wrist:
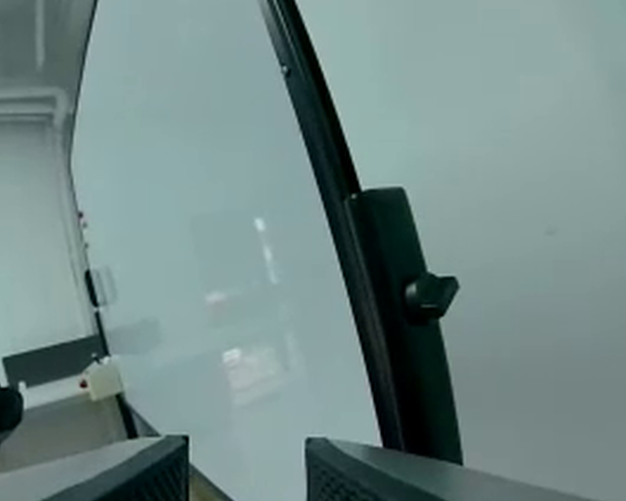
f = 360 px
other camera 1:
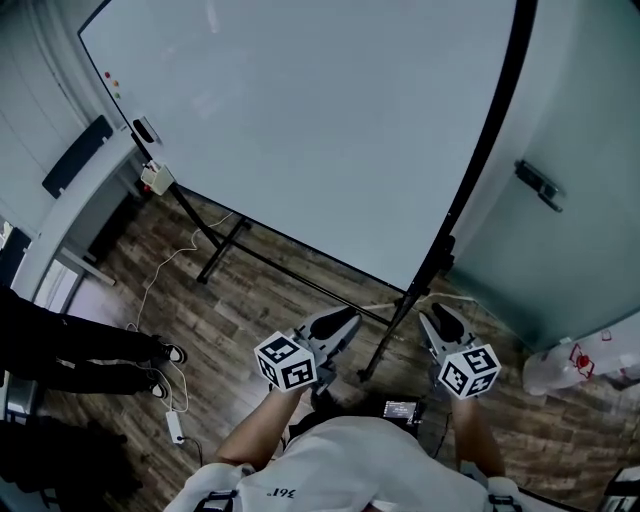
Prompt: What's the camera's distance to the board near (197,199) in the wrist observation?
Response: around 33.7 centimetres

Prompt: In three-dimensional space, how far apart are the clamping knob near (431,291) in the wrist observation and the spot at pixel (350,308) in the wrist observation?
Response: around 5.4 centimetres

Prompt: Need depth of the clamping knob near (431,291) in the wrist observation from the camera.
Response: around 17.0 centimetres

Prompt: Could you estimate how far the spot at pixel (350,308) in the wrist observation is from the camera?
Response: around 20.8 centimetres

